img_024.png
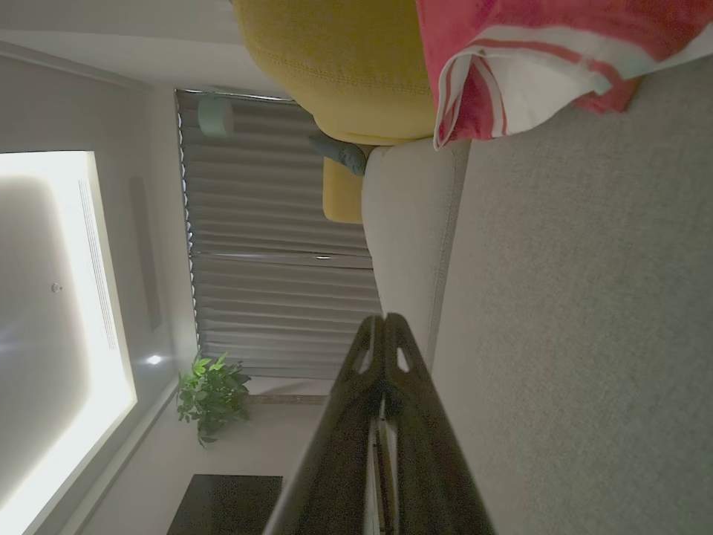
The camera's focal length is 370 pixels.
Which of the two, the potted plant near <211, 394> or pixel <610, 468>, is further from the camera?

potted plant near <211, 394>

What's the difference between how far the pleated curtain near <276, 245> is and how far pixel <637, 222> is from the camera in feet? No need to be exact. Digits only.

12

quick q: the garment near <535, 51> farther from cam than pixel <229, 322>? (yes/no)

No.

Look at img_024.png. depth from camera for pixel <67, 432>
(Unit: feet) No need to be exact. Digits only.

9

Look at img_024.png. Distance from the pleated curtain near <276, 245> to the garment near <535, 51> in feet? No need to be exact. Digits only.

13

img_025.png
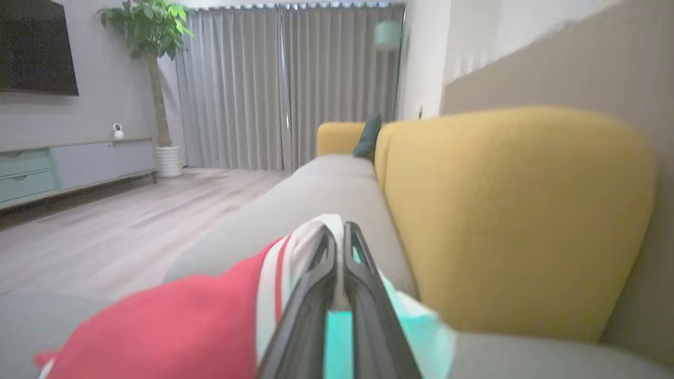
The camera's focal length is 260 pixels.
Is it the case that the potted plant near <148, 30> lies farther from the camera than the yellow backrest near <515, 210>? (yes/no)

Yes.

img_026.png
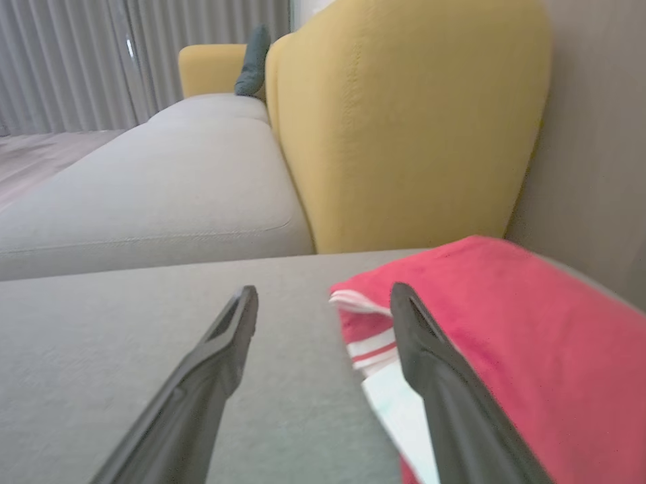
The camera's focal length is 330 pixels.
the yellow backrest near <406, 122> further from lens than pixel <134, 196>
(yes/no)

No.

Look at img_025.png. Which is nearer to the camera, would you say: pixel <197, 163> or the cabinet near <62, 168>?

cabinet near <62, 168>

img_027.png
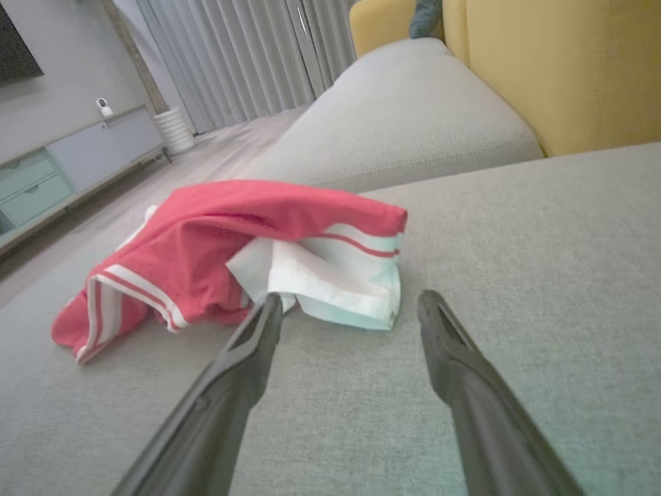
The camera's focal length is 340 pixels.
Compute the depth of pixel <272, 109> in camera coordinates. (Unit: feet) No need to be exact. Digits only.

12

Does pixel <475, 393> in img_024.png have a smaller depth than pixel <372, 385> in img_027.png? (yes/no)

No.

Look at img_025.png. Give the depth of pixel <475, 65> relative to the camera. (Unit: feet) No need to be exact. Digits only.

5

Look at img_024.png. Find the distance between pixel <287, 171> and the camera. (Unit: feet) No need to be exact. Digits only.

12

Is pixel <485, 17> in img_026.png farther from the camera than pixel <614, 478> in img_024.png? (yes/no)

Yes.

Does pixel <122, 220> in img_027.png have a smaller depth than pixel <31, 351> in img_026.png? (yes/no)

No.

